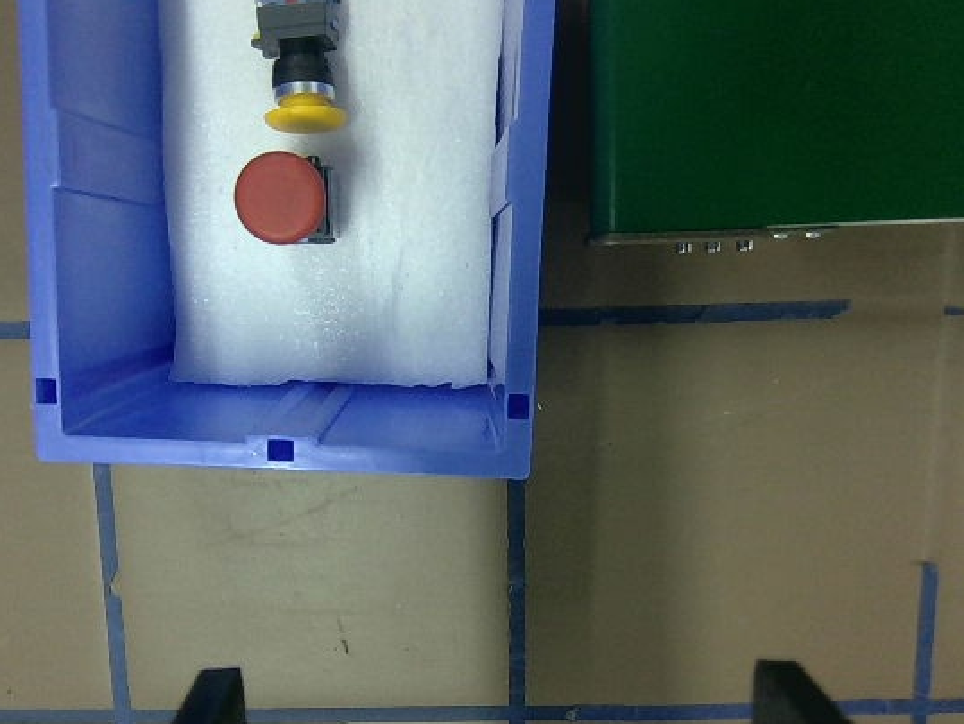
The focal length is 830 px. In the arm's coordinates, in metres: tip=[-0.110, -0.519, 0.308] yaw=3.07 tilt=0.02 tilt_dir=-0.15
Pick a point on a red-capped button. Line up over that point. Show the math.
Red-capped button: at (282, 196)
Where the gripper would land: (469, 482)
Gap right in the picture ≈ -0.076 m
Gap up in the picture ≈ 0.117 m
Picture right, in the arm's axes = (cos(yaw), sin(yaw)) = (cos(3.07), sin(3.07)) = (-0.997, 0.072)
Picture up, in the arm's axes = (-sin(yaw), cos(yaw)) = (-0.072, -0.997)
Move = gap right × picture right + gap up × picture up = -0.076 × (-0.997, 0.072) + 0.117 × (-0.072, -0.997) = (0.067, -0.122) m
New position = tip + move = (-0.110, -0.519) + (0.067, -0.122) = (-0.043, -0.641) m
Length of the move = √(0.067² + (-0.122)²) = 0.139 m
Already lined up (within 0.02 m)? 0.139 ≥ 0.02, so no
